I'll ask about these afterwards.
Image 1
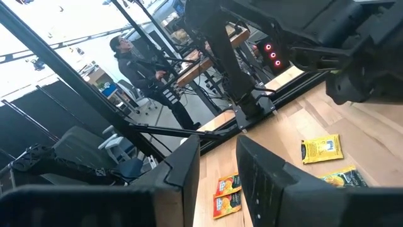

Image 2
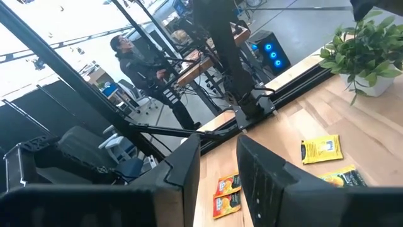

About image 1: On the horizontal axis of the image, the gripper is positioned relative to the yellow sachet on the left.
